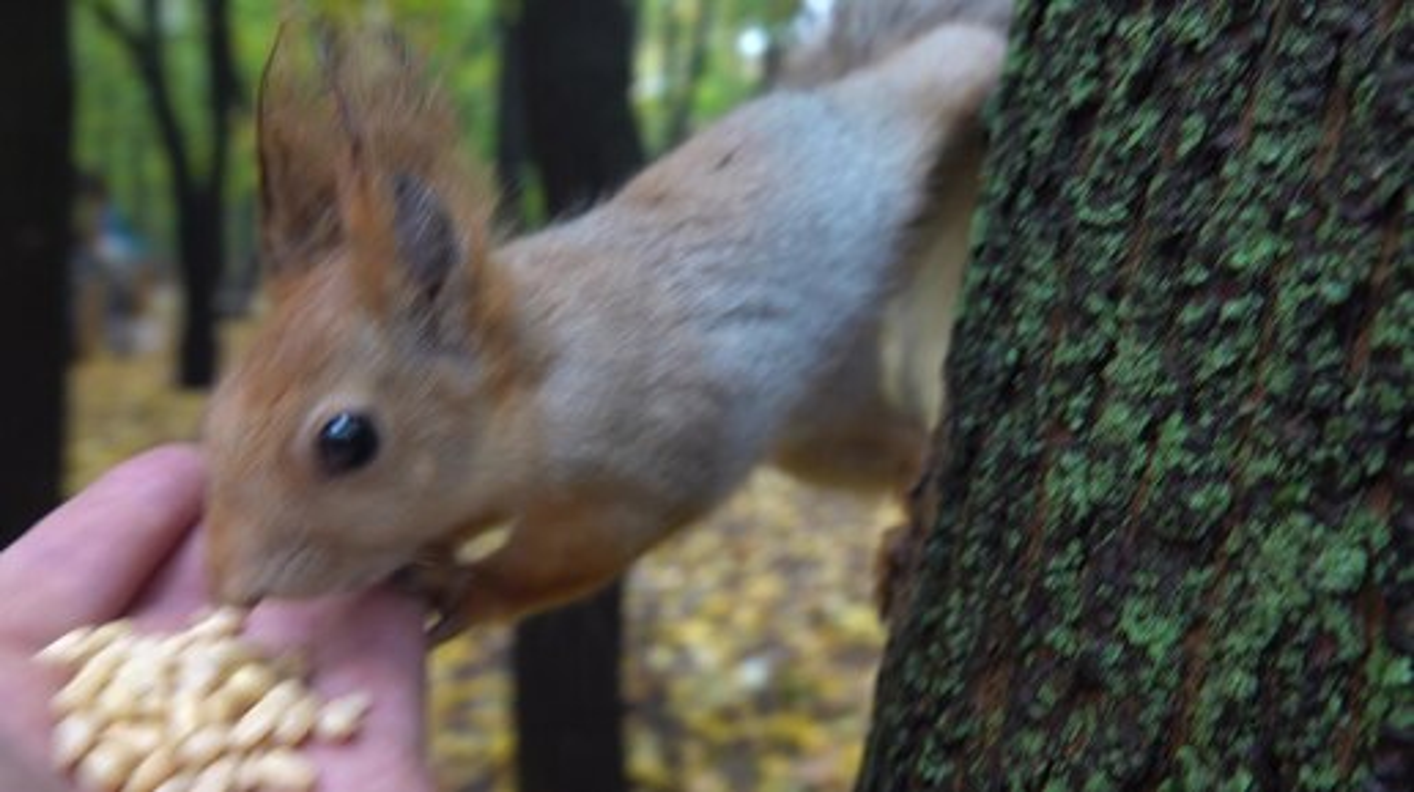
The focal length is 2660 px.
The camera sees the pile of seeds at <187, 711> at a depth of 449 mm.
